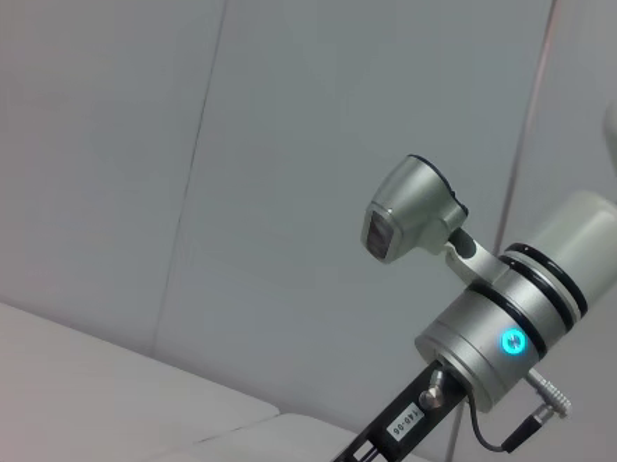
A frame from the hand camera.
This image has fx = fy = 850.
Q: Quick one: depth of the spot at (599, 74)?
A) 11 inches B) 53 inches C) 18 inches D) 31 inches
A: D
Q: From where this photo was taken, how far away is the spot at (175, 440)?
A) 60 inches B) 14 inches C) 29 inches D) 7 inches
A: C
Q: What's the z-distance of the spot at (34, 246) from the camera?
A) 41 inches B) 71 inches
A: A
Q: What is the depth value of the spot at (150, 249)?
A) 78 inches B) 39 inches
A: B
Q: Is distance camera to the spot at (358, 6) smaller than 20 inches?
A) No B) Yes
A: A
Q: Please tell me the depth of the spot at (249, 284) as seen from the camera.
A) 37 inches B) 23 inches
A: A
